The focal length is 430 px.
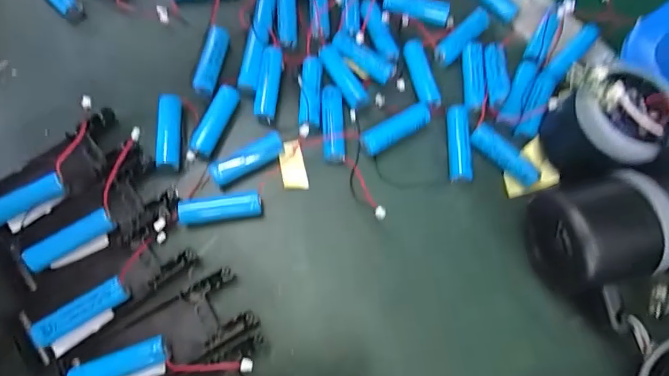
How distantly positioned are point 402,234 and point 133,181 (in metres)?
0.174

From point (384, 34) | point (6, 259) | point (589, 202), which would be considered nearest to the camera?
point (589, 202)

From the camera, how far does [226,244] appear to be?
275 mm

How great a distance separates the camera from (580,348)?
0.248 m

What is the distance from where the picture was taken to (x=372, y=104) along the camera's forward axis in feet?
0.979

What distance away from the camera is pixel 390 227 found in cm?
27.9

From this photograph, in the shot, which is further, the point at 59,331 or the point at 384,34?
the point at 384,34

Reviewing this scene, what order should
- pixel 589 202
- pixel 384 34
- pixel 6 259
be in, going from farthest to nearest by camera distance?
pixel 384 34
pixel 6 259
pixel 589 202

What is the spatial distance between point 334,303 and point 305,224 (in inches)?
2.11

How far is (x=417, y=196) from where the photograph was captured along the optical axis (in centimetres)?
28.0

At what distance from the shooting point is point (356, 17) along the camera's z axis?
0.316 metres

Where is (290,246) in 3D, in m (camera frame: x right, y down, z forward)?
(-0.029, 0.038, 0.279)

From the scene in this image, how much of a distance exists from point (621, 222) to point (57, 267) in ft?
1.042

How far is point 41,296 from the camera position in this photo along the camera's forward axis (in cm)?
25.3

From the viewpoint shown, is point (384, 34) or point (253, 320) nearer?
point (253, 320)

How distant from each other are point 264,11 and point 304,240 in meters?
0.169

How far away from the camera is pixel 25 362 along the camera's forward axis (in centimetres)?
24.3

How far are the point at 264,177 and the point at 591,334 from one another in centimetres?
21.7

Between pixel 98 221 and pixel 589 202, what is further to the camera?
pixel 98 221

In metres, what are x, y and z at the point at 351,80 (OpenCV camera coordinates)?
(0.012, -0.075, 0.301)

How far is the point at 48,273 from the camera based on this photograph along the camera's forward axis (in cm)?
25.3

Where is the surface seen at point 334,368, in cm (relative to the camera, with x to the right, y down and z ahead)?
(0.0, 11.1, 26.4)

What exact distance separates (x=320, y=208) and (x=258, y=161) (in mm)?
50
